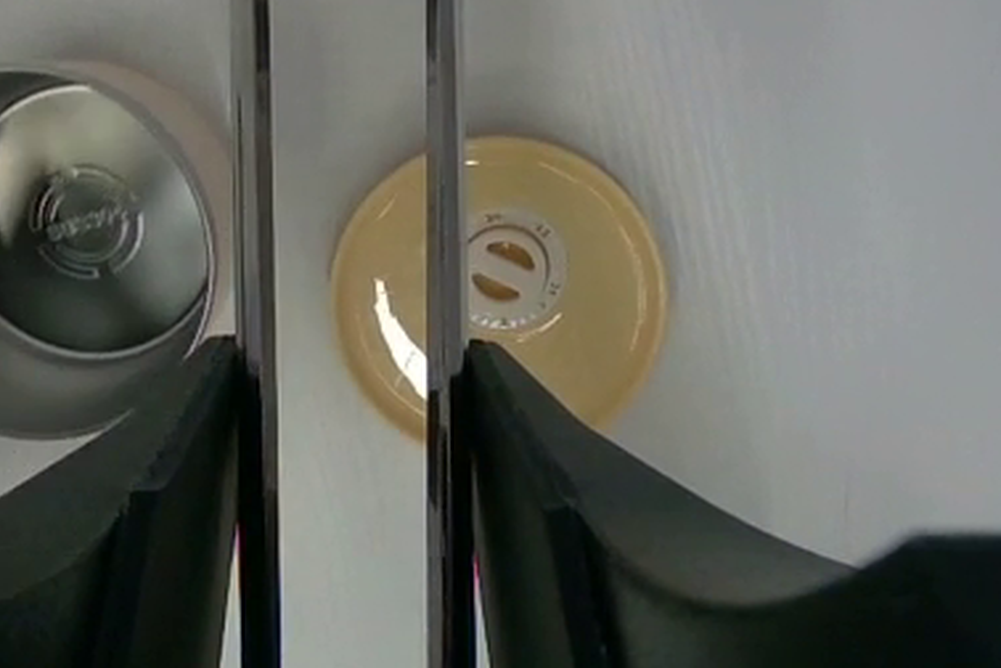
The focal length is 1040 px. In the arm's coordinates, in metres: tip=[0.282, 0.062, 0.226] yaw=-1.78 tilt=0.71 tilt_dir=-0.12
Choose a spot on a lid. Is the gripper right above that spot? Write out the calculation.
Lid: pixel (560, 258)
Going straight down, the gripper lands at: (406, 190)
Gap right in the picture ≈ 0.052 m
Gap up in the picture ≈ -0.024 m
Picture right, in the arm's axes = (cos(yaw), sin(yaw)) = (cos(-1.78), sin(-1.78)) = (-0.208, -0.978)
Picture up, in the arm's axes = (-sin(yaw), cos(yaw)) = (0.978, -0.208)
Move = gap right * picture right + gap up * picture up = 0.052 * (-0.208, -0.978) + (-0.024) * (0.978, -0.208) = (-0.034, -0.046) m
Goal = tip + move = (0.282, 0.062) + (-0.034, -0.046) = (0.248, 0.016) m
Distance to move = sqrt((-0.034)^2 + (-0.046)^2) = 0.057 m
Lined up (within 0.02 m)? 0.057 >= 0.02, so no
